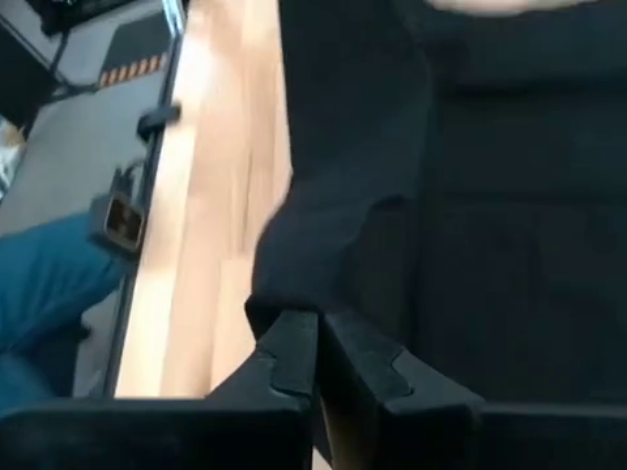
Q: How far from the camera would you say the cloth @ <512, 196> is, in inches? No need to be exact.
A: 12 inches
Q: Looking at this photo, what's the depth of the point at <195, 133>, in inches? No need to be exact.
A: 18 inches
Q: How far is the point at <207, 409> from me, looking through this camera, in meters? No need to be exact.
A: 0.03 meters
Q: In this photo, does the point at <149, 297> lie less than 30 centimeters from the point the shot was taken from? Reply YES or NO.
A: NO
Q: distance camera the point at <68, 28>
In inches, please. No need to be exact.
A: 26 inches
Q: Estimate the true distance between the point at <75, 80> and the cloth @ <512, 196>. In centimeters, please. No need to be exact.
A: 219 centimeters
